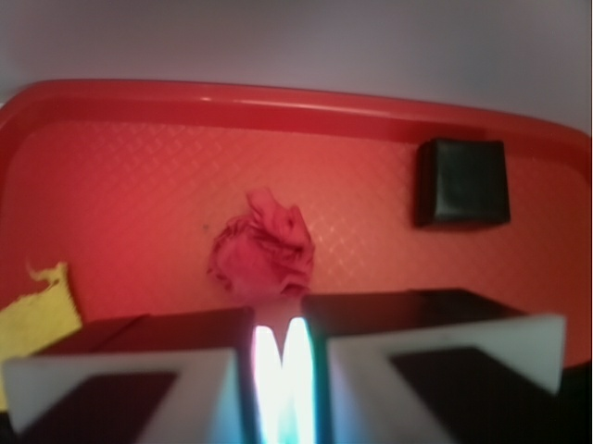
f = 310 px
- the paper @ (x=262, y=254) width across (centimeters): 5.5
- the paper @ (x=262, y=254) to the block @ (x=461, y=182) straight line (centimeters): 11.1
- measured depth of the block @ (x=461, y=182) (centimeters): 15.5
